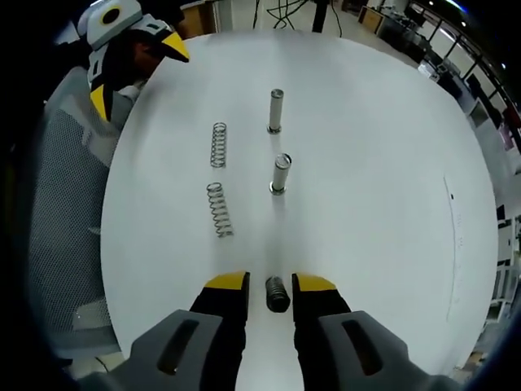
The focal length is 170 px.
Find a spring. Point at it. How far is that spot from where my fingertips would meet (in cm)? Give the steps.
Where the fingertips would meet: at (272, 277), depth ≈ 12.5 cm
Spring: at (214, 189), depth ≈ 17.2 cm
Ahead = object depth − fingertip depth = 17.2 − 12.5 = 4.7 cm
Right of the fingertips ≈ -5.8 cm
Down from the fingertips ≈ -7.2 cm
Total distance = √(ahead² + right² + down²) = √(4.7² + (-5.8)² + (-7.2)²) = 10.4 cm
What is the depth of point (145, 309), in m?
0.13
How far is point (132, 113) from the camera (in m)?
0.21
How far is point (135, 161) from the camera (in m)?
0.18
